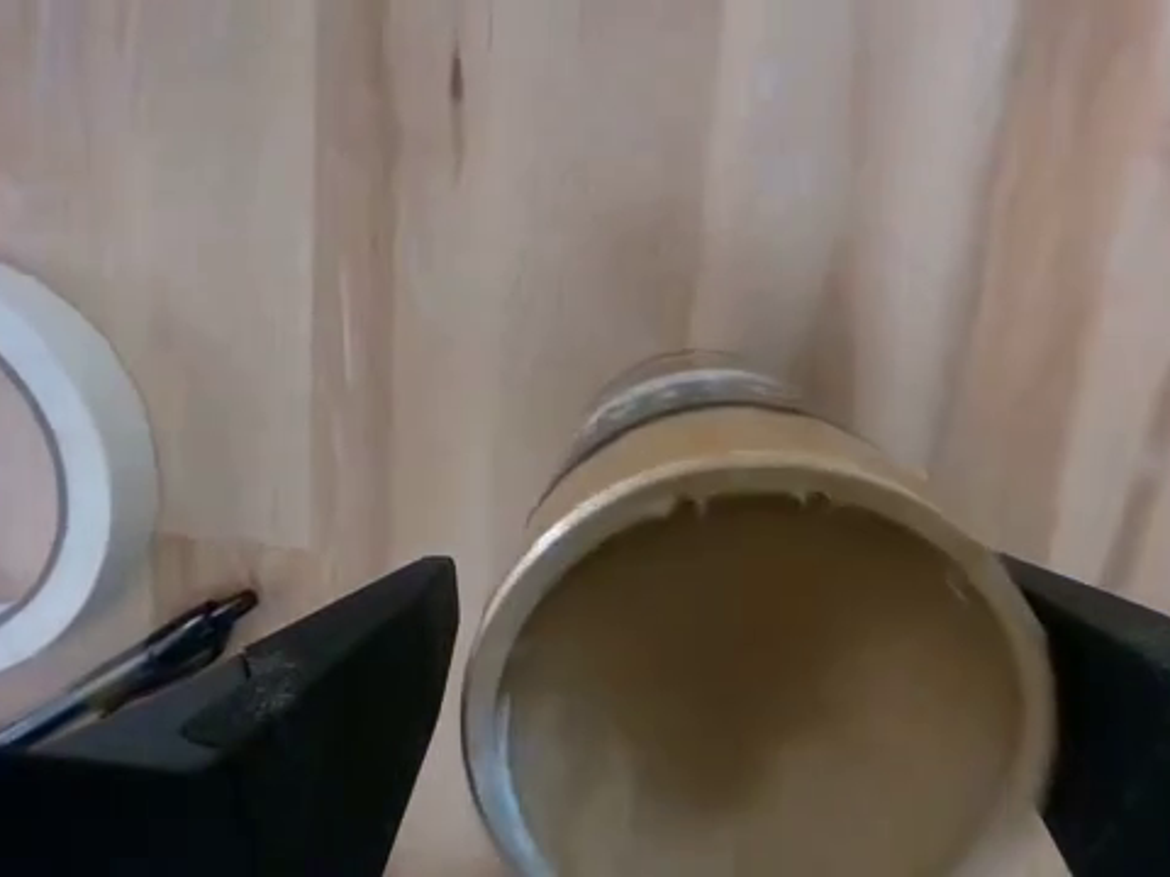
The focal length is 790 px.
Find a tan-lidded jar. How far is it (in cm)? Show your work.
Position in the image: (751, 637)
Endpoints: (486, 615), (1032, 615)
Apparent size = 1032 - 486 = 546 px
Real size ≈ 5.3 cm
Depth = focal length · real size / apparent size = 790 · 5.3 / 546 = 7.7 cm
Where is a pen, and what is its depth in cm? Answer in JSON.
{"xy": [127, 671], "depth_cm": 19.6}
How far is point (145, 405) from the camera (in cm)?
18.8
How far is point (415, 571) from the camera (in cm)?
9.7
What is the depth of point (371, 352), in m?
0.183
